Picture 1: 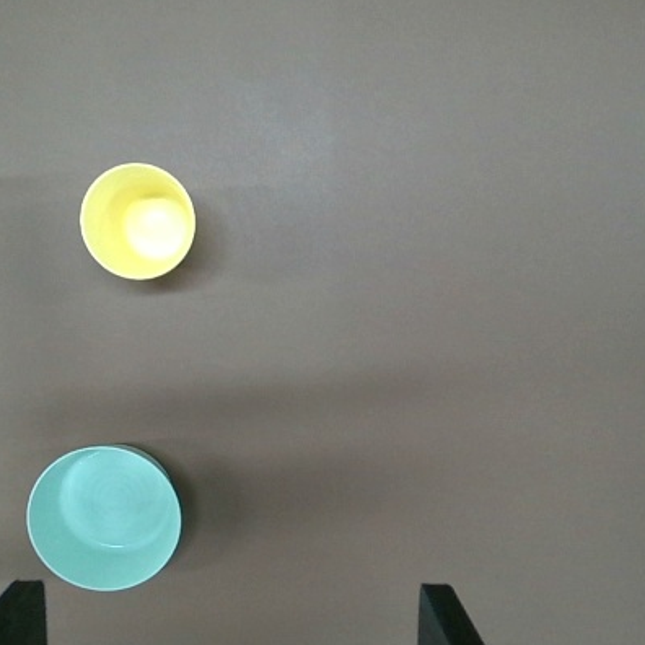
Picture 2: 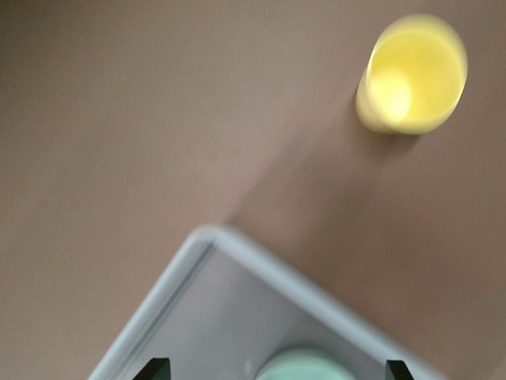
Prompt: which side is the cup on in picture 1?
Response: Left.

